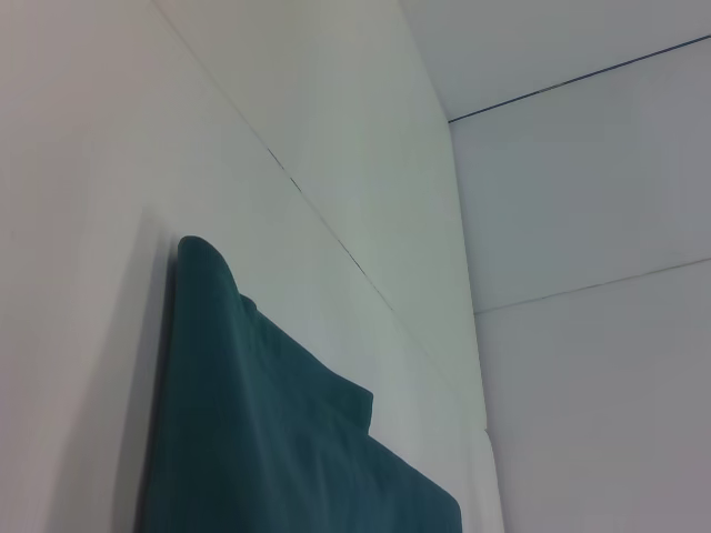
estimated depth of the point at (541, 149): 112 cm
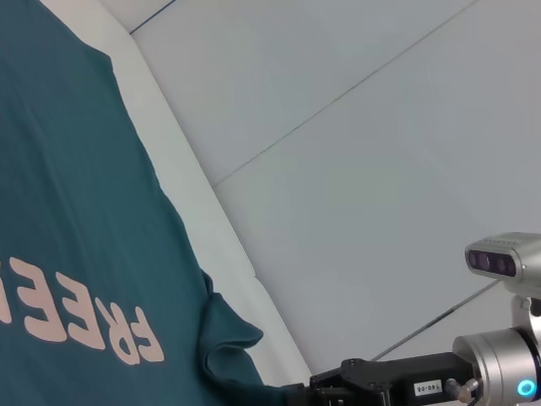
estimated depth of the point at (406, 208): 90 cm
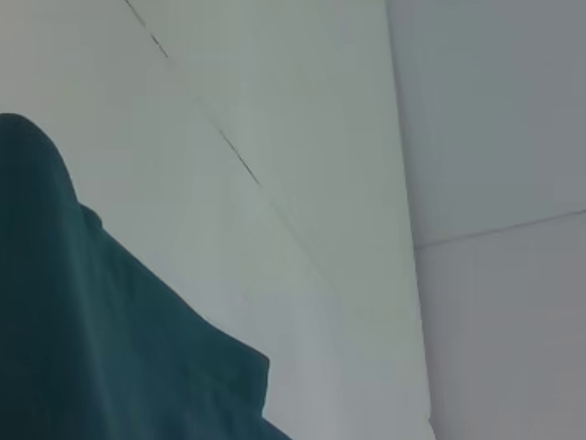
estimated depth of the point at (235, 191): 53 cm
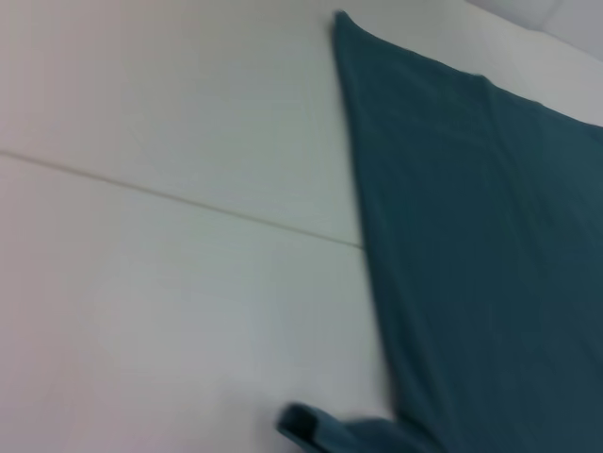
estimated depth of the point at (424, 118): 50 cm
